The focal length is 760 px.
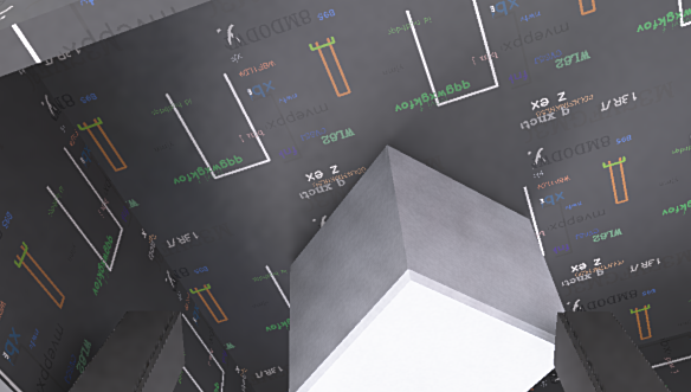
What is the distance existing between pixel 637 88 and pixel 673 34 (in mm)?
13

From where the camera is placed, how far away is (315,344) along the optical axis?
0.154 metres

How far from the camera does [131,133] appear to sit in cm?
16.1

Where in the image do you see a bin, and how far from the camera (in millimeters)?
(427, 44), 151 millimeters

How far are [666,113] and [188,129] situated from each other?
10.3 cm

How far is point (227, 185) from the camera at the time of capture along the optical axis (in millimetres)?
170

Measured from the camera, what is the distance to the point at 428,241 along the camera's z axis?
0.145 m

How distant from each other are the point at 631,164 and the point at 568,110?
0.074 feet

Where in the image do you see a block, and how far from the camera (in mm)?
[419, 308], 138 mm

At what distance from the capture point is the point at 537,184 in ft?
0.573

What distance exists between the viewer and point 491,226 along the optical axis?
16.5 cm

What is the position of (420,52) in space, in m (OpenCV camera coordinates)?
(0.015, -0.029, 0.152)

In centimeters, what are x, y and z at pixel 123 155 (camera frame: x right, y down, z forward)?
(-4.7, -0.9, 16.4)

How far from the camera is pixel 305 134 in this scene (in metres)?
0.163

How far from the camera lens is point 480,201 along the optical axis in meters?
0.171

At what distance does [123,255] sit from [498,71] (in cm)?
8.8
